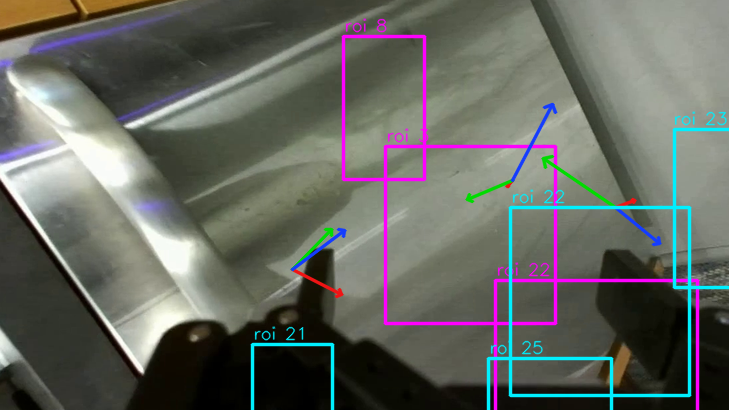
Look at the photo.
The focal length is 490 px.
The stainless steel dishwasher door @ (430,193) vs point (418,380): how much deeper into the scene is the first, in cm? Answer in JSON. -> {"estimate_cm": 44.9}
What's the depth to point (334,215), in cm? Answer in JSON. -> {"estimate_cm": 44.6}
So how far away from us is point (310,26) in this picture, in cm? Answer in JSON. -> {"estimate_cm": 47.1}
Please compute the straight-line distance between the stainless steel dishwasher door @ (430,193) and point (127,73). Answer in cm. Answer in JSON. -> {"estimate_cm": 31.5}
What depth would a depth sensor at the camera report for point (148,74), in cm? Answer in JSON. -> {"estimate_cm": 35.7}
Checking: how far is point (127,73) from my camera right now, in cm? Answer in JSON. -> {"estimate_cm": 34.7}
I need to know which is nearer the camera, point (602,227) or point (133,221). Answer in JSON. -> {"estimate": "point (133,221)"}
